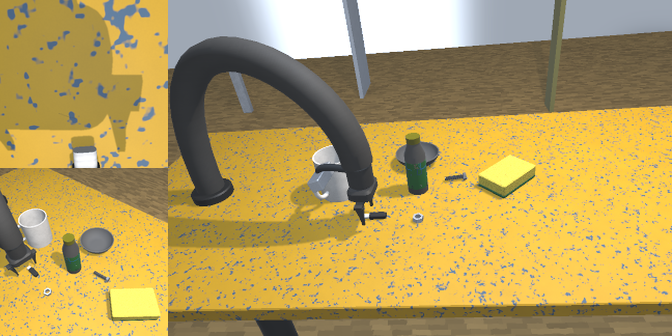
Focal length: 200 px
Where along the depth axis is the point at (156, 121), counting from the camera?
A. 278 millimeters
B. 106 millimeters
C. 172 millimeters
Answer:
B
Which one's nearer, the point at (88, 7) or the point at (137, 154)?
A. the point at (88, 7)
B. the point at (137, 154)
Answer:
A
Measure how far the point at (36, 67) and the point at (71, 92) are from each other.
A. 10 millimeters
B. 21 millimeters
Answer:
B
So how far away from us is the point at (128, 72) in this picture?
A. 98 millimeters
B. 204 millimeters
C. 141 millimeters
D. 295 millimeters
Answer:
A
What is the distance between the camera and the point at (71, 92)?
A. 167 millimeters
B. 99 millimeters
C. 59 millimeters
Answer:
B
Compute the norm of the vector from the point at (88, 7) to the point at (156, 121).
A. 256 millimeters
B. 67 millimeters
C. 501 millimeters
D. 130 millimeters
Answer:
B
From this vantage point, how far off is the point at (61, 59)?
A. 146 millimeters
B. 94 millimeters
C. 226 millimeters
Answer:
B
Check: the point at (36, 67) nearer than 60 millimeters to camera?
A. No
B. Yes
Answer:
A
